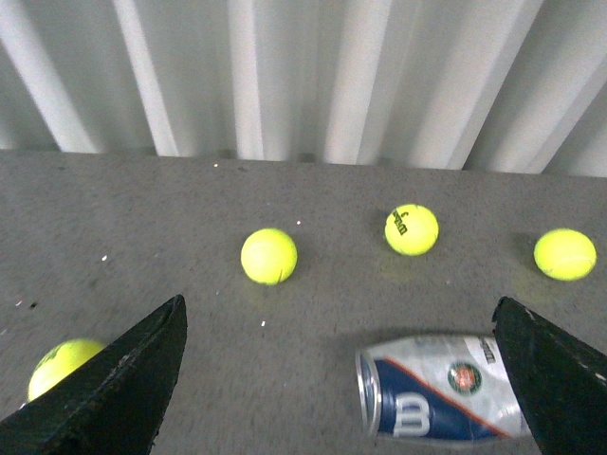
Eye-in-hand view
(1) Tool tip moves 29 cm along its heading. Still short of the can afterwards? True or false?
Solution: False
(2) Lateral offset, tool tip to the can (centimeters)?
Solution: Should be 9.8 cm to the right.
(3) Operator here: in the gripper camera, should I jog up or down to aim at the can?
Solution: Down from the camera's view.
